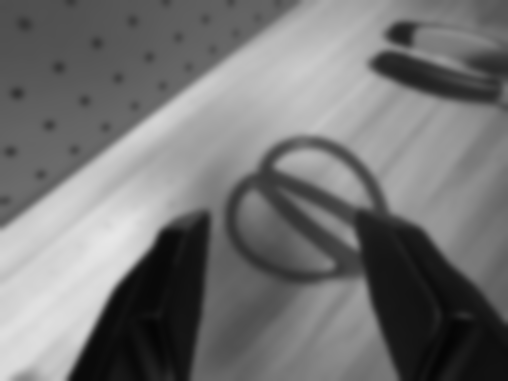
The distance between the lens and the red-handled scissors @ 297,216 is 17.9 cm.
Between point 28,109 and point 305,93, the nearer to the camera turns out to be point 28,109.
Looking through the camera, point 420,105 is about 22.0 cm away.
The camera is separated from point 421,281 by 6.4 cm.
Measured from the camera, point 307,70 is 24.5 cm away.
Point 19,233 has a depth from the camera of 19.9 cm.
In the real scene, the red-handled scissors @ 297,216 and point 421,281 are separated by 11.6 cm, point to point.
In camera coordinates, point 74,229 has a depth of 19.5 cm.
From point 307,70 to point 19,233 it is 23.4 cm.
